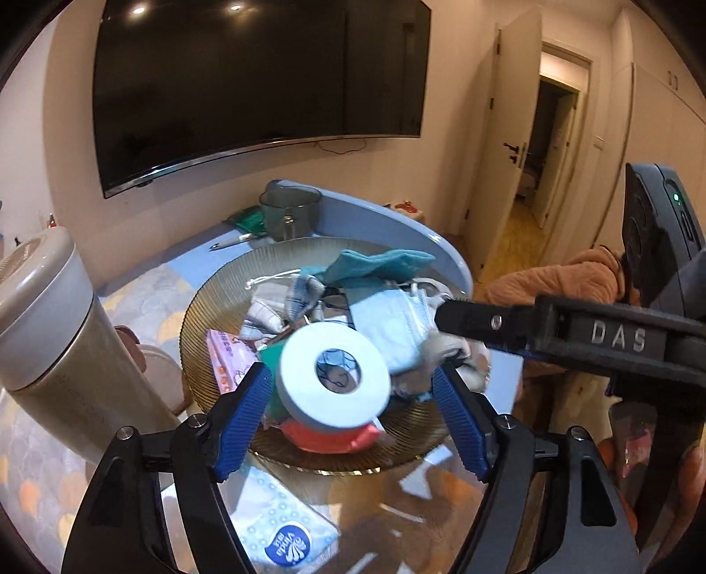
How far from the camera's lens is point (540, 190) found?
3.146 meters

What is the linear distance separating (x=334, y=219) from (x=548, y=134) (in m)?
4.473

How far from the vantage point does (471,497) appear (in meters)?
0.163

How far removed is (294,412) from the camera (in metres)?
0.136

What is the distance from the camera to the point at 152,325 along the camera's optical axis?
27.2 centimetres

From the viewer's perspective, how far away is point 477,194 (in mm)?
2095

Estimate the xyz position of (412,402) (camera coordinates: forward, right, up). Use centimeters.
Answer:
(20.6, 5.2, -8.9)

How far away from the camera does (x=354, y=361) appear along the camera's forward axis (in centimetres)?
16.3

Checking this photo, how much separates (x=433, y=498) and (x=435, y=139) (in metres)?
1.564

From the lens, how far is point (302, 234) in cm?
44.7

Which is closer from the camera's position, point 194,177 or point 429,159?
point 194,177

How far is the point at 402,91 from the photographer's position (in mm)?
644

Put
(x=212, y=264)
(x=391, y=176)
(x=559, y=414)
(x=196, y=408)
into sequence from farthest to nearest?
(x=391, y=176) > (x=559, y=414) > (x=212, y=264) > (x=196, y=408)

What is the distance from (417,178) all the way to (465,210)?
1315 mm

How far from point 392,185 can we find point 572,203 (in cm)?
177.2

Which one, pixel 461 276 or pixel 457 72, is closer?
pixel 461 276

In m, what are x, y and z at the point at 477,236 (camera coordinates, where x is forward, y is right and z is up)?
(2.108, 1.090, 0.500)

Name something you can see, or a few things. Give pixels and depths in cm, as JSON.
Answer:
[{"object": "ribbed amber bowl", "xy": [199, 309], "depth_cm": 22.2}, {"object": "white tape roll", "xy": [334, 379], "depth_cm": 15.9}]
